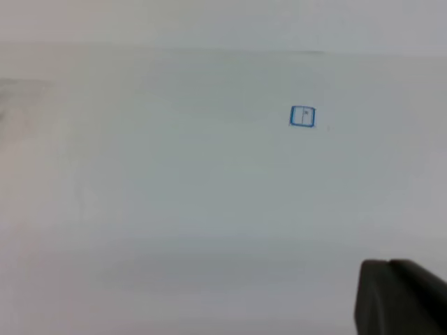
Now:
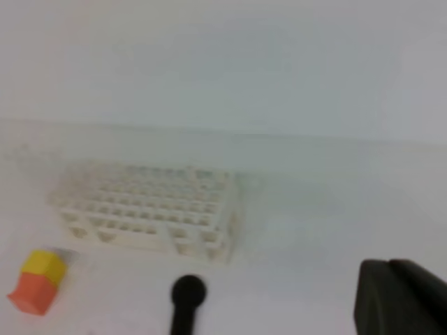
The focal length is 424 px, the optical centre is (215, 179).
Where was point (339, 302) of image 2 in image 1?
[156, 195]
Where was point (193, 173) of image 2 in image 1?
out of view
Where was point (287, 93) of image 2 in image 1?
out of view
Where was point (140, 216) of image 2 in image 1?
out of view
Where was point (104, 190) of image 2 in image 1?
out of view
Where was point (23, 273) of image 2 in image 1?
out of view
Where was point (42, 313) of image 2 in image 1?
out of view
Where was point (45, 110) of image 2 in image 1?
out of view
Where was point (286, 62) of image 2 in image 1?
out of view
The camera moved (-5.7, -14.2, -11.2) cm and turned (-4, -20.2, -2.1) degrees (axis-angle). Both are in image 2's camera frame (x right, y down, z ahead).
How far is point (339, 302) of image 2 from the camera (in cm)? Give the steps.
In image 1: (156, 195)
Lens distortion: small
Without the rotation = (156, 195) rotated by (4, 20.2, 2.1) degrees = (307, 166)
Shift in y = 166 - 302 = -136 px
Pixels from centre = 166 - 179 = -13 px
Depth = (focal length · move down - pixels from centre · move ahead) / shift = (424 · (-14.2) - (-13) · (-11.2)) / (-136) = (-6020.8 - 145.6) / (-136) = -6166.4 / (-136) = 45.3 cm
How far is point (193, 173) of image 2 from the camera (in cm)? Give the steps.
In image 1: out of view, so can't triangulate
Estimated depth ≈ 56.3 cm
